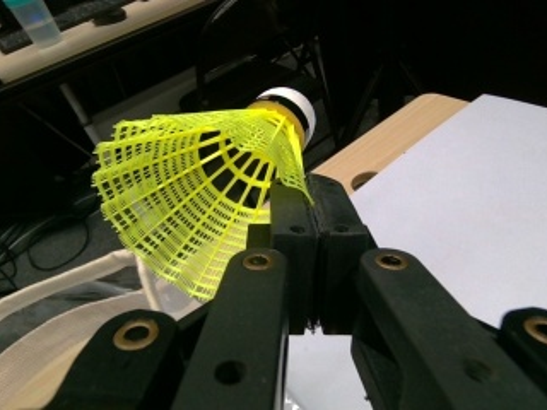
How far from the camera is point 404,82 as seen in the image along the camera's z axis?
1478mm

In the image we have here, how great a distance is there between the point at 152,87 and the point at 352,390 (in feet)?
5.122

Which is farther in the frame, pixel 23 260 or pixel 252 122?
pixel 23 260

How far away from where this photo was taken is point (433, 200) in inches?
17.23

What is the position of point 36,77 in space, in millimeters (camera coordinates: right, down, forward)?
(-517, -278, 811)

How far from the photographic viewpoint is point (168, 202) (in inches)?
5.58

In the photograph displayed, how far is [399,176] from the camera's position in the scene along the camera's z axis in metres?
0.478

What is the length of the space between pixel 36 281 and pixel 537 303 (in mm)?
1623

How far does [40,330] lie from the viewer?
22.4 cm

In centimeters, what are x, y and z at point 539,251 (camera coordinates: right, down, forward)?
(26.3, 4.7, 36.1)

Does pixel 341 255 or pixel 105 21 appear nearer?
pixel 341 255

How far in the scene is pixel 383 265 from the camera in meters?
0.073

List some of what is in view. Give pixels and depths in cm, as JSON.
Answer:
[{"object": "shuttlecock", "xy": [192, 192], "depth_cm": 14.9}]

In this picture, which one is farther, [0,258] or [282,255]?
[0,258]

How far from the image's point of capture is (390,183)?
474mm

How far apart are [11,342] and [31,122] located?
1.583 metres

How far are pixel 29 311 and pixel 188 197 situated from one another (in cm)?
13.8

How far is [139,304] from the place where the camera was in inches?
8.60
